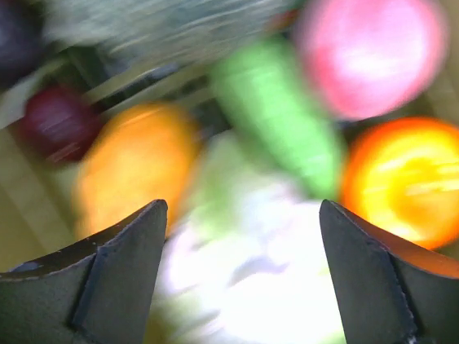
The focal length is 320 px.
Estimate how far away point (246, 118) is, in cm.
18.6
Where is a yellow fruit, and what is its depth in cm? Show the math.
Position in the image: (139, 163)
Edge pixels: (80, 172), (191, 169)
Size in pixels = sqrt((191 - 80)^2 + (172 - 169)^2) = 111 px
Real size: about 6.1 cm
Depth = focal length * real size / size in pixels = 320 * 6.1 / 111 = 17.6 cm
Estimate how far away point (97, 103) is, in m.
0.21
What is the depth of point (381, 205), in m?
0.18
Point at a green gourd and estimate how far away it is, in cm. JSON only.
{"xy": [265, 98], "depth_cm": 18.5}
